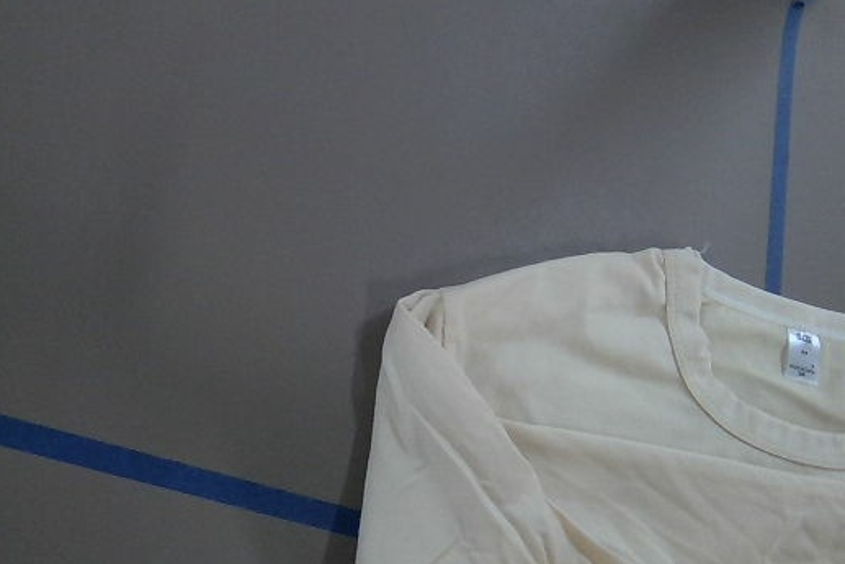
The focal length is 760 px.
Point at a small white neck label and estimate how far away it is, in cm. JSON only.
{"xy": [804, 344], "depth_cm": 37.7}
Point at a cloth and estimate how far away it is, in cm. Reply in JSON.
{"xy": [615, 510], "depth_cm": 32.4}
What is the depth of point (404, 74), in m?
0.35
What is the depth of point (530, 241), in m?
0.35
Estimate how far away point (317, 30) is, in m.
0.34
